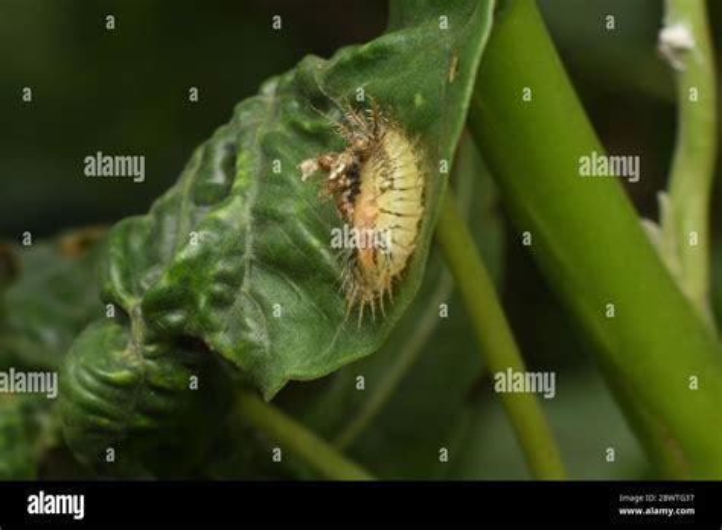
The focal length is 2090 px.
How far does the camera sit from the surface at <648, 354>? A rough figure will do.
5 inches
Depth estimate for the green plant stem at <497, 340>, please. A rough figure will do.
5 inches
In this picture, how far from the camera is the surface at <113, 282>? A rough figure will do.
5 inches
